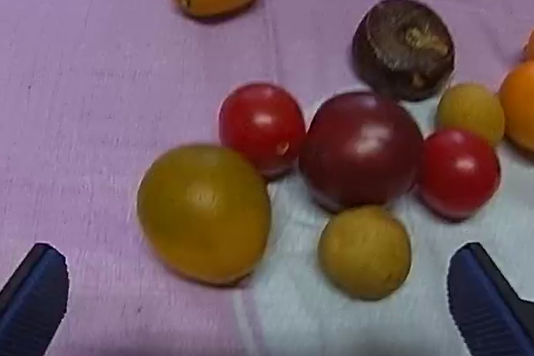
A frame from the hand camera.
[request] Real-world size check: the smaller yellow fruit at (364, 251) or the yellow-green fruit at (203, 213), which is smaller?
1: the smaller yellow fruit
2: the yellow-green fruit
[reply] 1
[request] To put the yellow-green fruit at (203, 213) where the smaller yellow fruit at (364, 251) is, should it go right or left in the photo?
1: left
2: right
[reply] 2
